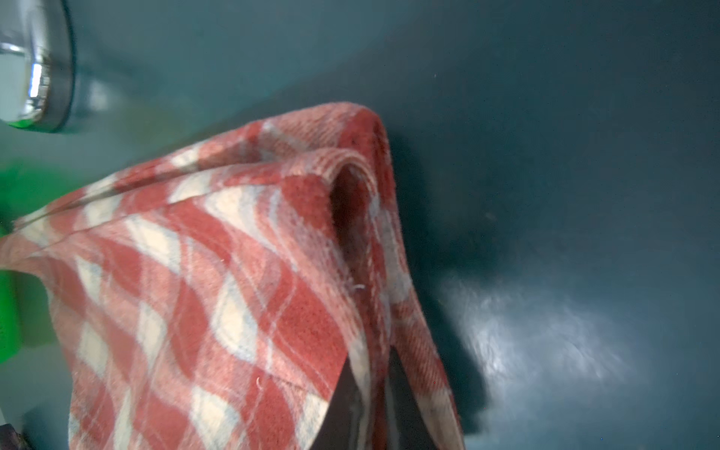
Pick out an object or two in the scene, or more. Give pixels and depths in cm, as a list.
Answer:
- cloth (234, 293): 13.8 cm

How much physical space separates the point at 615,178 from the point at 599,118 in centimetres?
2.3

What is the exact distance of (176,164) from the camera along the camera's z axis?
153mm

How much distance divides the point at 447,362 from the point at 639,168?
0.113m

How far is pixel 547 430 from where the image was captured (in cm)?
11.9

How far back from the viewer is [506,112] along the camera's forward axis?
0.359ft

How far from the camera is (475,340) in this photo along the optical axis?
0.415 feet

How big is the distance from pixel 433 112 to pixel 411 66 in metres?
0.023

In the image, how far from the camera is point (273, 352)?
5.09 inches

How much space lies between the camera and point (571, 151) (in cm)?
10.3

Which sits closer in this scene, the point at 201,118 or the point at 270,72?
the point at 270,72

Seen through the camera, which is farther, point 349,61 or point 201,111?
point 201,111

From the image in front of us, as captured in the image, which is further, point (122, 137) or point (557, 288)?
point (122, 137)

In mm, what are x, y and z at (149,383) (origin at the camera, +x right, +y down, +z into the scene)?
(-164, 116, 193)

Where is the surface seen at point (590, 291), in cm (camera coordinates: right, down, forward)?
(9.6, 2.7, 10.6)

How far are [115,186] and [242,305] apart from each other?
0.504ft

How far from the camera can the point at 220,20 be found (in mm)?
164

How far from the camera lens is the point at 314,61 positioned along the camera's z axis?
141 mm
